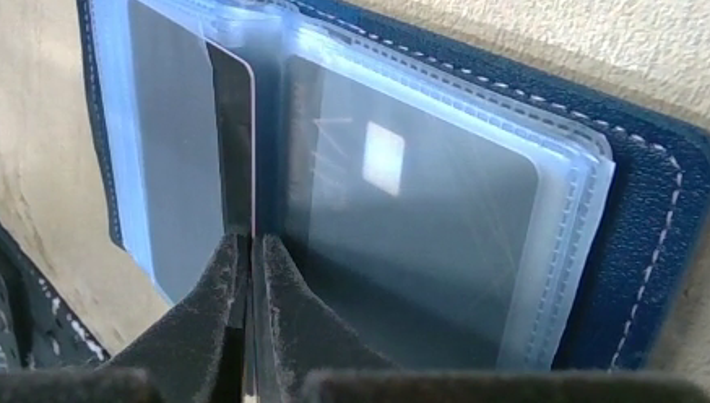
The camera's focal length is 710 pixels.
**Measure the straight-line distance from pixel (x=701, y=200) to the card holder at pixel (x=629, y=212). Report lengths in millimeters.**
about 8 millimeters

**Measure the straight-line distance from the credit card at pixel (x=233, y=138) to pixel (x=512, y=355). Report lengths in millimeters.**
about 69 millimeters

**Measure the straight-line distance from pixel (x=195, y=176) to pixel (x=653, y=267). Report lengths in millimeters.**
about 103 millimeters

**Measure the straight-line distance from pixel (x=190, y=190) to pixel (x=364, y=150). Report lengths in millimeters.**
about 62 millimeters

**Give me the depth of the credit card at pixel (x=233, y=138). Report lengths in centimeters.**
about 14.5 centimeters

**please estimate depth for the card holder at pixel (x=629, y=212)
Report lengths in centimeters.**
about 9.3 centimeters

